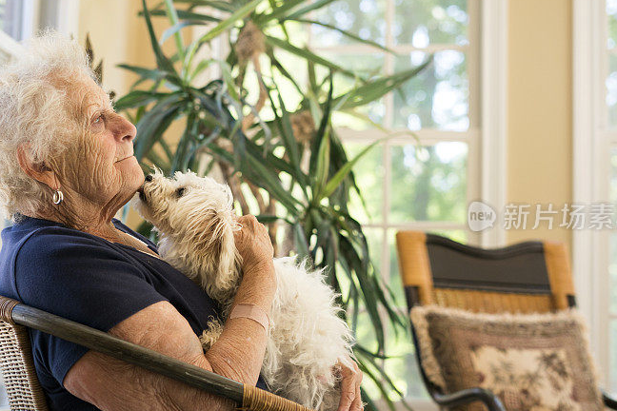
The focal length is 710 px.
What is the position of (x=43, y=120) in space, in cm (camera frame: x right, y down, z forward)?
(-44, -14, 117)

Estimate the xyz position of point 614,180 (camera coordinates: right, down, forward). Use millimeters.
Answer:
(1508, -124, 3510)

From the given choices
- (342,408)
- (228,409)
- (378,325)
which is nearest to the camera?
(228,409)

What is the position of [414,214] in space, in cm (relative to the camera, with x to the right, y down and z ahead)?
(53, 5, 357)

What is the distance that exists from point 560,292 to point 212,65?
6.33 ft

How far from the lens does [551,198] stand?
3.44m

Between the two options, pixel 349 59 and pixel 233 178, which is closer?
pixel 233 178

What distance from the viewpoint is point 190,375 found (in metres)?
0.96

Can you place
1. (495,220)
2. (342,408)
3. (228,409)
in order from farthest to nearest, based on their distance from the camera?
(495,220) > (342,408) > (228,409)

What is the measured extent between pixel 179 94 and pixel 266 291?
1.40 meters

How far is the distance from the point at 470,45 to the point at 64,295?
9.85ft

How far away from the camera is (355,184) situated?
2522 millimetres

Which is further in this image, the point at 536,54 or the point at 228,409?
the point at 536,54

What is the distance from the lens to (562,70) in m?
3.50

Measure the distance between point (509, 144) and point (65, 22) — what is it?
6.90 feet

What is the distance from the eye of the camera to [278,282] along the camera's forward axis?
1298 mm

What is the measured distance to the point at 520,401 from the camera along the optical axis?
101 inches

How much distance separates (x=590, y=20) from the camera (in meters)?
3.51

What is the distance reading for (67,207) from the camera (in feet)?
4.03

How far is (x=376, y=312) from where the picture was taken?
237 cm

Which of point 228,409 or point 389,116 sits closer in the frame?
point 228,409

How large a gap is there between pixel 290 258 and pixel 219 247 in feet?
0.89

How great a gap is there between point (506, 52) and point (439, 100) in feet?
1.28
